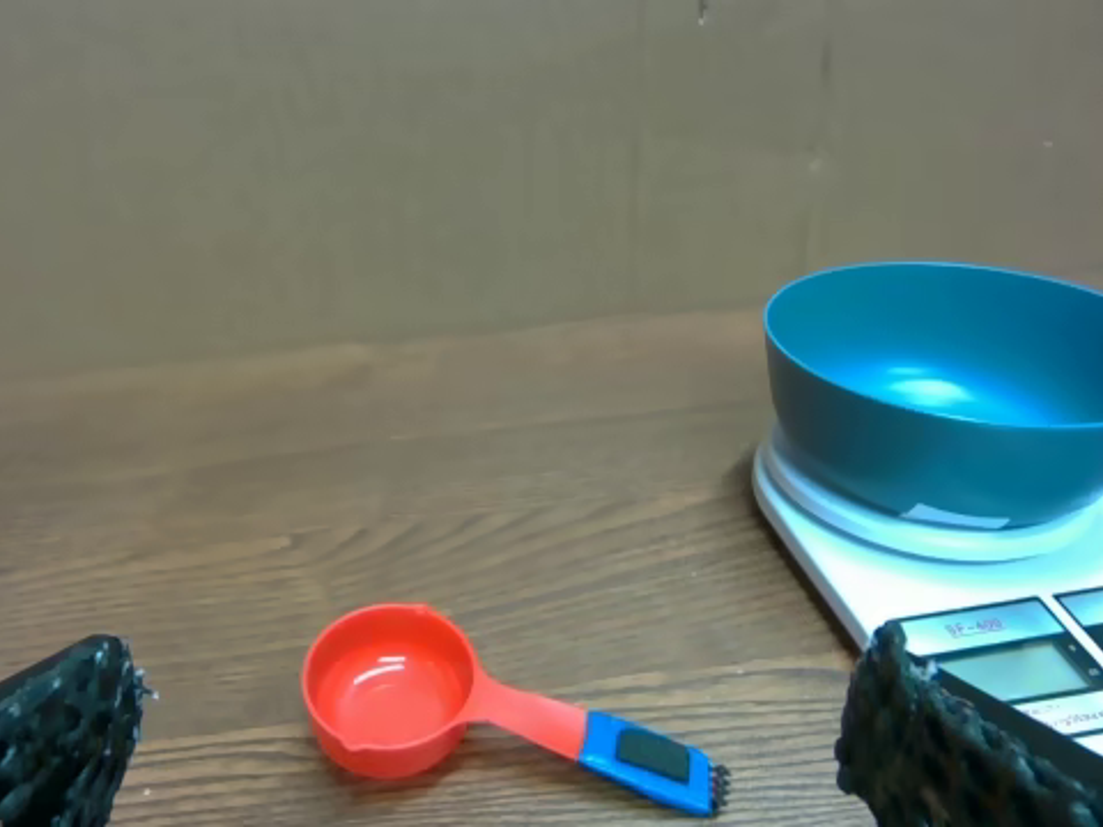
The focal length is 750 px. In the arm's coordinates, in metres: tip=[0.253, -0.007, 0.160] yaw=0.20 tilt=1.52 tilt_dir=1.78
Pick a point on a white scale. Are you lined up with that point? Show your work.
White scale: pixel (1081, 628)
Spot straight below the gripper: below the picture
Error right in the picture ≈ 0.216 m
Error up in the picture ≈ 0.143 m
Picture right, in the arm's axes = (cos(yaw), sin(yaw)) = (cos(0.20), sin(0.20)) = (0.980, 0.199)
Picture up, in the arm's axes = (-sin(yaw), cos(yaw)) = (-0.199, 0.980)
Move = error right × picture right + error up × picture up = 0.216 × (0.980, 0.199) + 0.143 × (-0.199, 0.980) = (0.183, 0.183) m
Goal = tip + move = (0.253, -0.007) + (0.183, 0.183) = (0.436, 0.176) m
Distance to move = √(0.183² + 0.183²) = 0.259 m
Lined up (within 0.02 m)? 0.259 ≥ 0.02, so no
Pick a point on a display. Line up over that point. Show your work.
Display: pixel (1014, 674)
Spot straight below the gripper: below the picture
Error right in the picture ≈ 0.179 m
Error up in the picture ≈ 0.124 m
Picture right, in the arm's axes = (cos(yaw), sin(yaw)) = (cos(0.20), sin(0.20)) = (0.980, 0.199)
Picture up, in the arm's axes = (-sin(yaw), cos(yaw)) = (-0.199, 0.980)
Move = error right × picture right + error up × picture up = 0.179 × (0.980, 0.199) + 0.124 × (-0.199, 0.980) = (0.151, 0.157) m
Goal = tip + move = (0.253, -0.007) + (0.151, 0.157) = (0.404, 0.150) m
Distance to move = √(0.151² + 0.157²) = 0.218 m
Already lined up (within 0.02 m)? 0.218 ≥ 0.02, so no
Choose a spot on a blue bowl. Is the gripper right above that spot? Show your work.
Blue bowl: pixel (984, 389)
Spot straight below the gripper: below the picture
Error right in the picture ≈ 0.244 m
Error up in the picture ≈ 0.276 m
Picture right, in the arm's axes = (cos(yaw), sin(yaw)) = (cos(0.20), sin(0.20)) = (0.980, 0.199)
Picture up, in the arm's axes = (-sin(yaw), cos(yaw)) = (-0.199, 0.980)
Move = error right × picture right + error up × picture up = 0.244 × (0.980, 0.199) + 0.276 × (-0.199, 0.980) = (0.184, 0.319) m
Goal = tip + move = (0.253, -0.007) + (0.184, 0.319) = (0.437, 0.312) m
Distance to move = √(0.184² + 0.319²) = 0.368 m
Lined up (within 0.02 m)? 0.368 ≥ 0.02, so no
